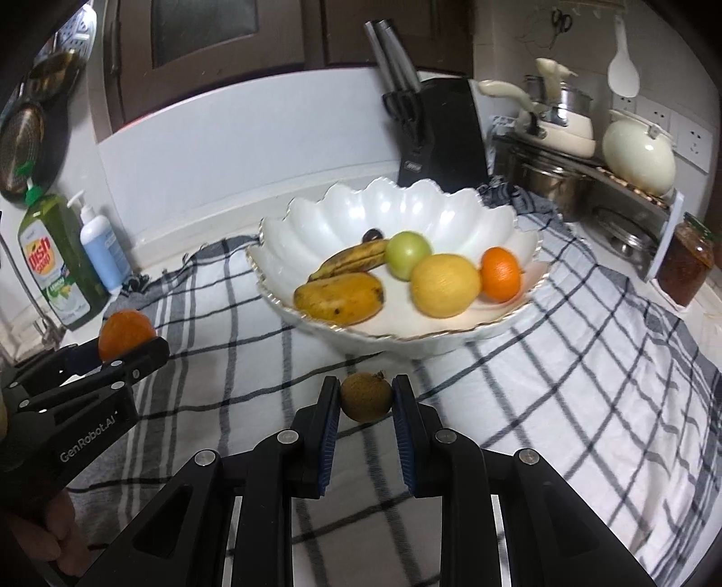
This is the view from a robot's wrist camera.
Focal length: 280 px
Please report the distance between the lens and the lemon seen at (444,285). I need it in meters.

around 0.215 m

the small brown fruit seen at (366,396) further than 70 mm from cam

yes

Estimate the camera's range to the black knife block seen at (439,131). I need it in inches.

around 13.6 in

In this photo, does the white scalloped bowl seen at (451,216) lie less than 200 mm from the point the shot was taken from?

no

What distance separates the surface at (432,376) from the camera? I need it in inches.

around 8.3 in

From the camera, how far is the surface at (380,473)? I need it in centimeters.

around 15.8 cm

